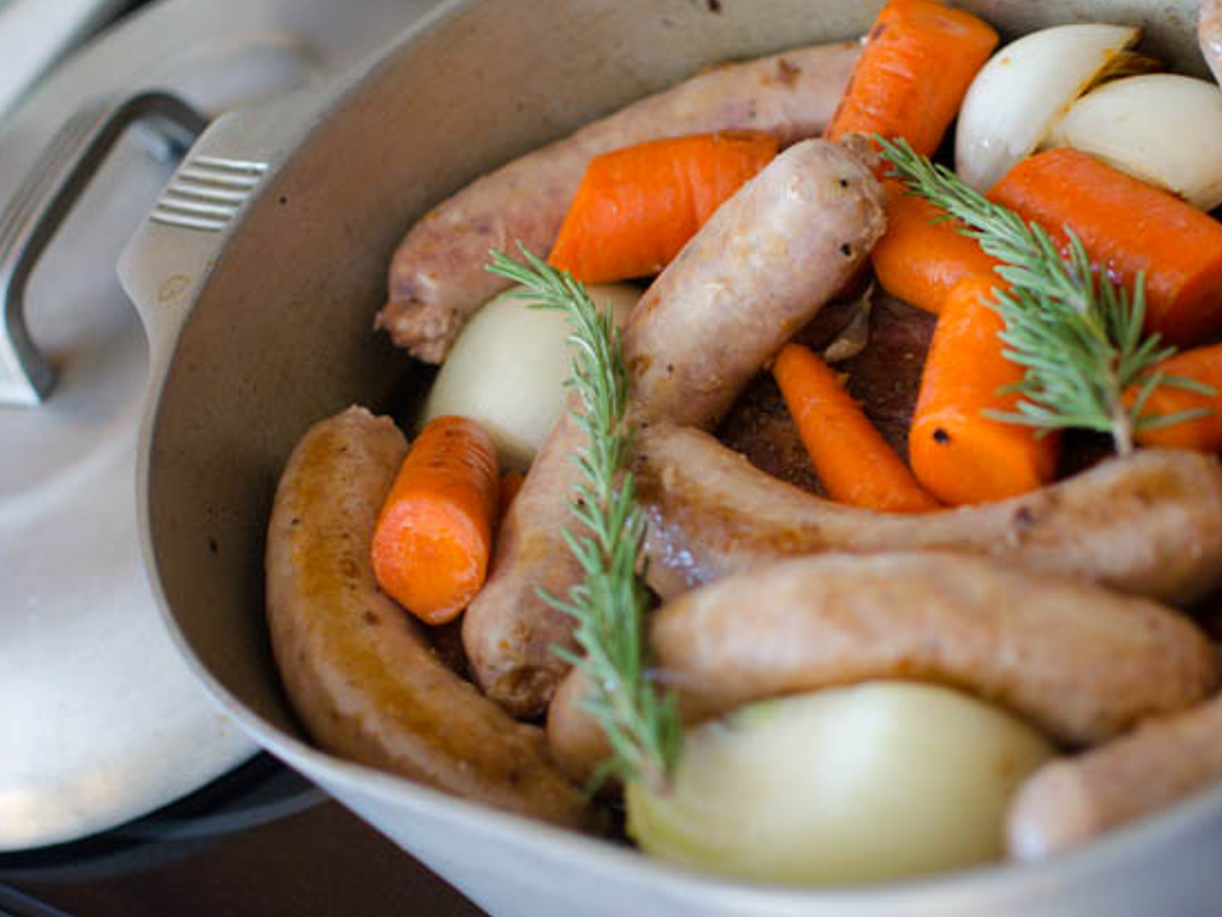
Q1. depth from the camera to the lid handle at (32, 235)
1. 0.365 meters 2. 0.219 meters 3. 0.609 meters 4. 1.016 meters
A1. 3

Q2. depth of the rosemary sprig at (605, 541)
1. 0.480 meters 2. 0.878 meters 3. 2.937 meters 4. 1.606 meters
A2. 1

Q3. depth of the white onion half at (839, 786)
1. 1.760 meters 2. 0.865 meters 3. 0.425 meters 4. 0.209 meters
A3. 3

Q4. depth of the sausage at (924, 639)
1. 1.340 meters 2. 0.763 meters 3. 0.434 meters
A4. 3

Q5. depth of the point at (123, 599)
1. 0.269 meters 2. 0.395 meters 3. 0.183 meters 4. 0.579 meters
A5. 4

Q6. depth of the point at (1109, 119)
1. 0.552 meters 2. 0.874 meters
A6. 1

